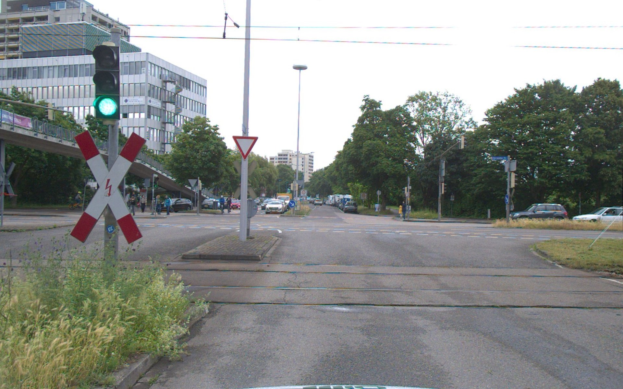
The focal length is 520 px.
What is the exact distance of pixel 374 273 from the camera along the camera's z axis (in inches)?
455

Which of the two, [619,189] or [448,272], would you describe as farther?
[619,189]

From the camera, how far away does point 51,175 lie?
5736 centimetres

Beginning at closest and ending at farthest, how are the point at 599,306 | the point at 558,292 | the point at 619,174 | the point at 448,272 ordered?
the point at 599,306 < the point at 558,292 < the point at 448,272 < the point at 619,174

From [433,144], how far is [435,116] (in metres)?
3.77

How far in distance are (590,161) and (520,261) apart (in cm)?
4487

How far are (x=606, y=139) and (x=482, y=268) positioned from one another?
1852 inches

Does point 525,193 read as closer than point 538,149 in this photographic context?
No

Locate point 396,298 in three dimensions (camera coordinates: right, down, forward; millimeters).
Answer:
(1298, 1663, 8572)

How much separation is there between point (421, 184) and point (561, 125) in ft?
72.8

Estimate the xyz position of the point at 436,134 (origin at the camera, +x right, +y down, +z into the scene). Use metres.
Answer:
(14.79, -6.75, 64.78)

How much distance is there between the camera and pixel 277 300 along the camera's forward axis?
26.8 feet

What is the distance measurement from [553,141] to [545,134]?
15.7 feet

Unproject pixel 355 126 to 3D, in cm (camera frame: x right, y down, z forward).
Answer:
(523, -831, 7045)

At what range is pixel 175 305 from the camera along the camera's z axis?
626 centimetres

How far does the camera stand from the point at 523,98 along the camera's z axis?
5393 centimetres

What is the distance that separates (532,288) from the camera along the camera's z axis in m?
9.76

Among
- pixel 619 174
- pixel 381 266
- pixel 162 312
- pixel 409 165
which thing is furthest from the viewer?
pixel 409 165

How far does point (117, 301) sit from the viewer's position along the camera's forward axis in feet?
16.4

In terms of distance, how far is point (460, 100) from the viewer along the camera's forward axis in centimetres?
6895

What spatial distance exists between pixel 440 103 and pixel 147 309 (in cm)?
6793

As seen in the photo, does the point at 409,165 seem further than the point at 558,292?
Yes

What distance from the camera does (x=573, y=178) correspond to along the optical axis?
178ft
